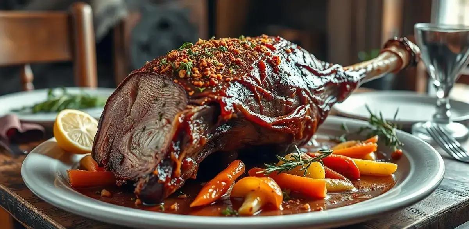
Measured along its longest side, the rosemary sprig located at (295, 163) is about eight centimetres.
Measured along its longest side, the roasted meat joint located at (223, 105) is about thirty-seven centimetres.
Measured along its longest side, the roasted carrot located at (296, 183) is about eight centimetres.
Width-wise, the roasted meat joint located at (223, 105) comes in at eighteen centimetres.
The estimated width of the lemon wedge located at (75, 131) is six centimetres.
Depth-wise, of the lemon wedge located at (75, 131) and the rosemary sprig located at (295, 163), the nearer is the rosemary sprig.
